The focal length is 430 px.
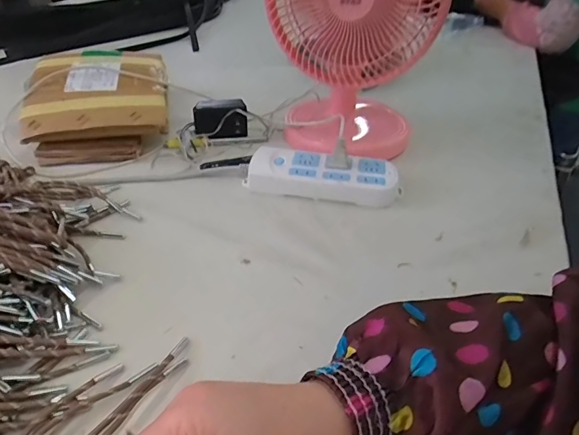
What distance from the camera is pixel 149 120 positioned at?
58.4 cm

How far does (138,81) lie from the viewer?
24.84 inches

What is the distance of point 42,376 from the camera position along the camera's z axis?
327 mm

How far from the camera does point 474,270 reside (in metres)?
0.440

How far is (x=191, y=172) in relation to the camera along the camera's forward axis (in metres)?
0.567

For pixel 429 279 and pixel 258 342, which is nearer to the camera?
pixel 258 342

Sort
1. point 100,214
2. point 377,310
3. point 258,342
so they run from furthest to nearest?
1. point 100,214
2. point 258,342
3. point 377,310

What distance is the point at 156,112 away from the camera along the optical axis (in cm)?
59.7

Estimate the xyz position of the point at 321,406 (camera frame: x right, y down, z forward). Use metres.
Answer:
(0.016, 0.092, 0.209)

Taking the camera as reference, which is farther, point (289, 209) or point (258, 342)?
point (289, 209)

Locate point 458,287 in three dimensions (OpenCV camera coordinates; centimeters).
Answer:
(16.4, 6.8, 41.7)

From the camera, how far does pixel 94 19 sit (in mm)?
1121

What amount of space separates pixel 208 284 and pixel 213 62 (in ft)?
2.168

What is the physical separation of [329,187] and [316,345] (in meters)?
0.214

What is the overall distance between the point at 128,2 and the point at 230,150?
29.06 inches

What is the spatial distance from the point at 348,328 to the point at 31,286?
0.922 feet

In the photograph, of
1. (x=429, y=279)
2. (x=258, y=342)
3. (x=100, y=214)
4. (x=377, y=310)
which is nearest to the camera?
(x=377, y=310)

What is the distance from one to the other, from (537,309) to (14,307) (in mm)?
398

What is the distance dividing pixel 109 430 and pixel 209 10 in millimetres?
1218

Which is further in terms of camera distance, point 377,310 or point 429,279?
point 429,279

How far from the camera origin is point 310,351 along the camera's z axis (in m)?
0.355

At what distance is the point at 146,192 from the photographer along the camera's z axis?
1.713ft

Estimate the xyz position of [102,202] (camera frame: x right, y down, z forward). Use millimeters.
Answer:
(-215, -18, 492)
